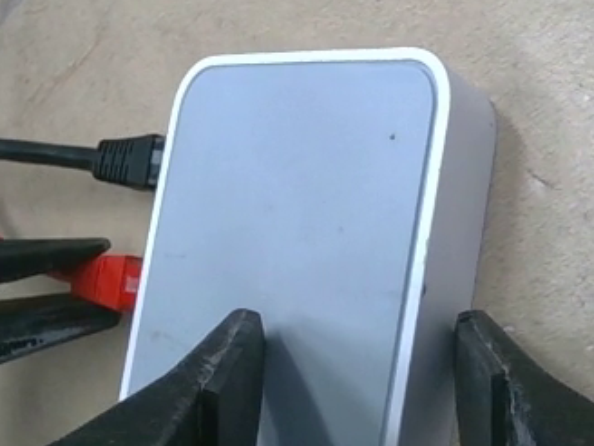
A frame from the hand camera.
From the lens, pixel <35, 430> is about 0.24 m away.
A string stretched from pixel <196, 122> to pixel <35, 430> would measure 0.12 m.
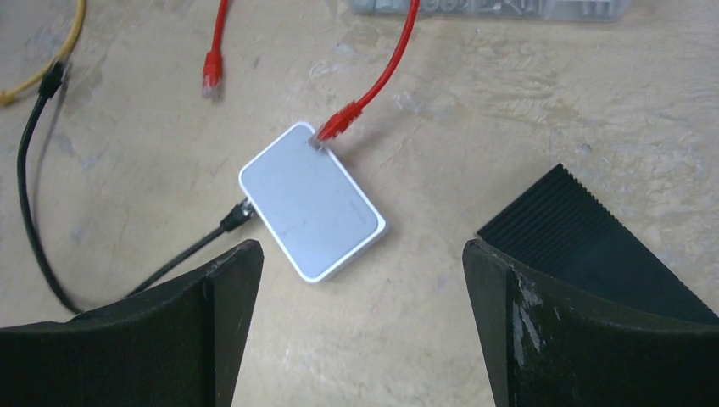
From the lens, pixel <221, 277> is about 0.11 m away.
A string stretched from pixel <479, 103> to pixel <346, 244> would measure 0.14 m.
